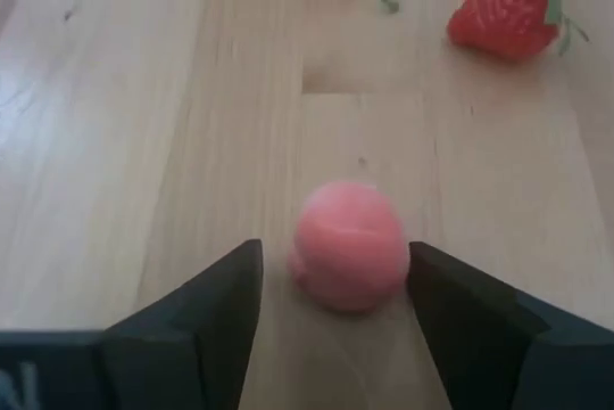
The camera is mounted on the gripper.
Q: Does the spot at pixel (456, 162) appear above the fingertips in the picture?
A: Yes.
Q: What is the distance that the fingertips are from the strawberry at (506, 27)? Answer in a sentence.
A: The distance separating the strawberry at (506, 27) from the fingertips is 97 mm.
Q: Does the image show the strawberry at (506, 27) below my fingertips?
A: No.
